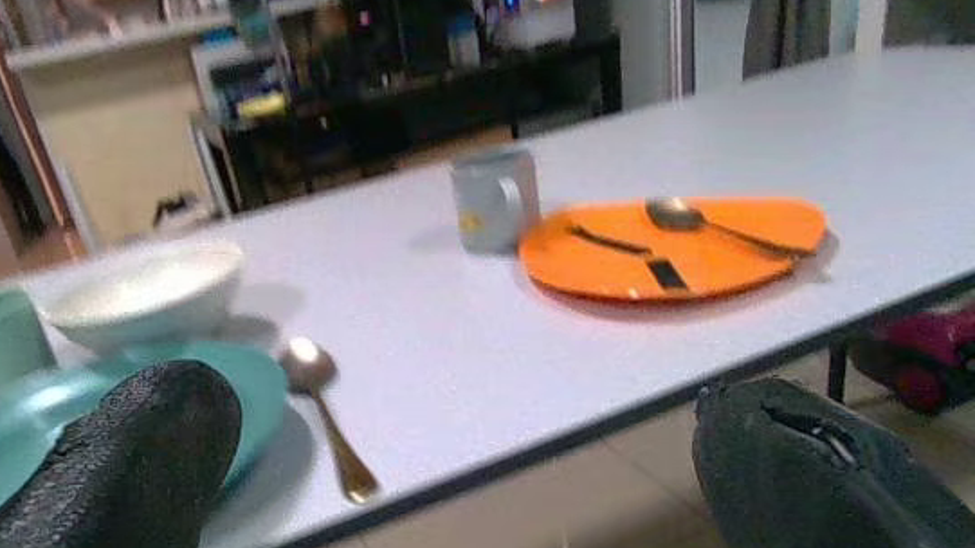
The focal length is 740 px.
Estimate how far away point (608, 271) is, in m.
0.548
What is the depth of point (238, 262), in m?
0.556
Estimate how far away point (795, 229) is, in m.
0.533
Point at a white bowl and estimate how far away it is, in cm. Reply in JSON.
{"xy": [188, 312], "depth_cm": 51.1}
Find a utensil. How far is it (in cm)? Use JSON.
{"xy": [309, 366], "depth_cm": 47.9}
